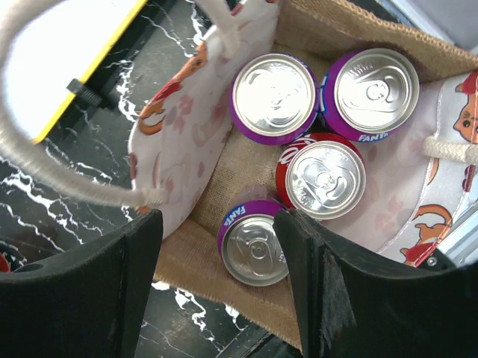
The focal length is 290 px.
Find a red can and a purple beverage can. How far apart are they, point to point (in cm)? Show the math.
Red can: pixel (321, 169), depth ≈ 19.8 cm
Purple beverage can: pixel (274, 91), depth ≈ 19.3 cm
Difference in the image plane ≈ 6.1 cm
Depth difference = 19.8 - 19.3 = 0.5 cm
Total distance = sqrt(difference in the image plane^2 + depth difference^2) = sqrt(6.1^2 + 0.5^2) = 6.1 cm
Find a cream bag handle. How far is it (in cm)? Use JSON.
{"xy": [30, 158], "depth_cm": 10.1}
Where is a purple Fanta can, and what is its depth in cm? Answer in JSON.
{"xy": [251, 253], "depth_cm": 20.9}
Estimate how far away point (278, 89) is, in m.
0.193
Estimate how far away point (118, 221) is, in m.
0.336
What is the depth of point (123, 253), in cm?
9.9
